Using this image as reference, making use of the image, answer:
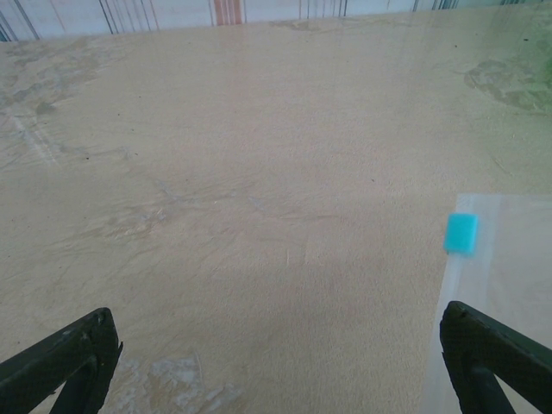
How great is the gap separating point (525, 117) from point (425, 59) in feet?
0.341

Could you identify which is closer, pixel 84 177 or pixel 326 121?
pixel 84 177

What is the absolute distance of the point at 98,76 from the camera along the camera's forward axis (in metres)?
0.311

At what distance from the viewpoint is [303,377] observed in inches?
5.77

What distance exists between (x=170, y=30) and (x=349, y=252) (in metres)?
0.321

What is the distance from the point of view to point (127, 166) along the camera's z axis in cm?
23.3

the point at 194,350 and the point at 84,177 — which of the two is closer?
the point at 194,350

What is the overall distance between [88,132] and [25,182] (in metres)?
0.058

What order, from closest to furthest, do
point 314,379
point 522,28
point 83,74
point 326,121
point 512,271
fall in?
1. point 314,379
2. point 512,271
3. point 326,121
4. point 83,74
5. point 522,28

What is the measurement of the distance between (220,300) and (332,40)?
0.291 meters

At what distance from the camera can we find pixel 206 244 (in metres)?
0.191

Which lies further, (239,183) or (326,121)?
(326,121)

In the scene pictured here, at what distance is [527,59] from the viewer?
1.009ft

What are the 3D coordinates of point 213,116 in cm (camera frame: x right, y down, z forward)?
(-4.7, -7.0, 26.7)

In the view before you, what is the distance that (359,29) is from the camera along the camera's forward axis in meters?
0.354

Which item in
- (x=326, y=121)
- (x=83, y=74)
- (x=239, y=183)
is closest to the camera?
(x=239, y=183)

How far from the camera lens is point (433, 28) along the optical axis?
13.92 inches

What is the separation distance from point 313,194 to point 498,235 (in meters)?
0.108

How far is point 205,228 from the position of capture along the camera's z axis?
198mm

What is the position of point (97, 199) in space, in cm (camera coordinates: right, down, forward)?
(-11.3, -0.3, 21.5)

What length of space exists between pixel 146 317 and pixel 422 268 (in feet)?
0.473

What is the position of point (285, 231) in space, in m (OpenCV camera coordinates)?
(0.008, 0.015, 0.195)

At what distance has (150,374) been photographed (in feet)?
0.489
